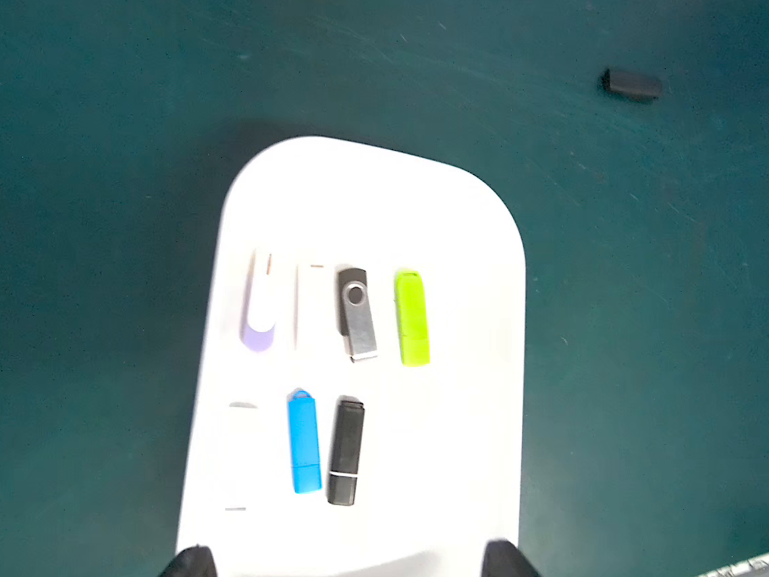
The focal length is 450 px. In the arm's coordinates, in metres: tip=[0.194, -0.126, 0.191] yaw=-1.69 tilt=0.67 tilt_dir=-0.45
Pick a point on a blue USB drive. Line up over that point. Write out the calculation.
Blue USB drive: pixel (303, 429)
Where the gripper would land: (277, 418)
Error right in the image ≈ 0.015 m
Error up in the image ≈ -0.006 m
Image right, in the arm's axes = (cos(yaw), sin(yaw)) = (cos(-1.69), sin(-1.69)) = (-0.119, -0.993)
Image up, in the arm's axes = (-sin(yaw), cos(yaw)) = (0.993, -0.119)
Move = error right × image right + error up × image up = 0.015 × (-0.119, -0.993) + (-0.006) × (0.993, -0.119) = (-0.008, -0.014) m
Target = tip + move = (0.194, -0.126) + (-0.008, -0.014) = (0.186, -0.140) m
Length of the move = √((-0.008)² + (-0.014)²) = 0.016 m
Lined up before the move (within 0.02 m)? 0.016 < 0.02, so yes
